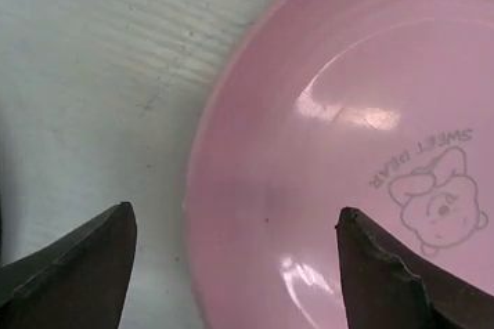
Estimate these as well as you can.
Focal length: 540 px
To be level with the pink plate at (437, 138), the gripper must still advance 65 mm.
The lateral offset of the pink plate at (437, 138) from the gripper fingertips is 79 mm right.
